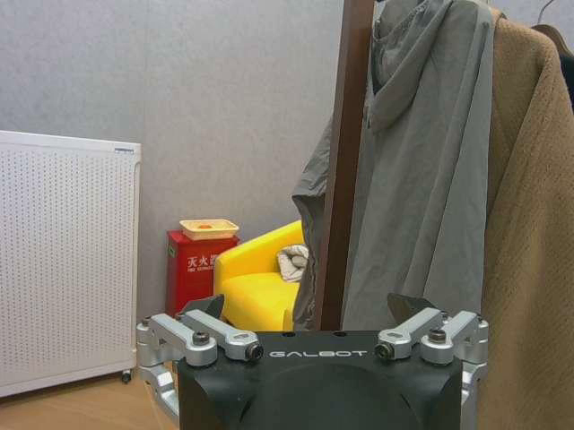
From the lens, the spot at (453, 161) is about 38.1 cm away.
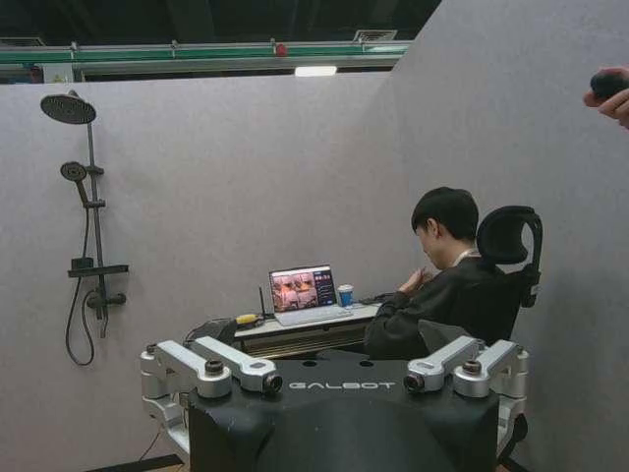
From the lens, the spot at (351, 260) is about 237.3 cm away.
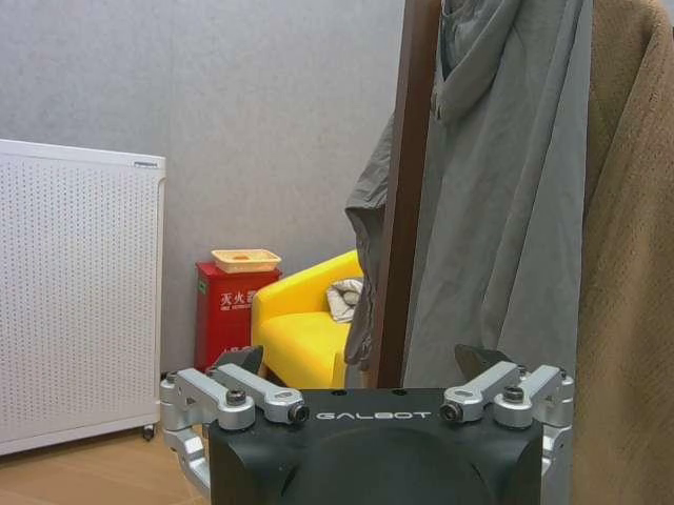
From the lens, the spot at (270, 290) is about 195.2 cm away.
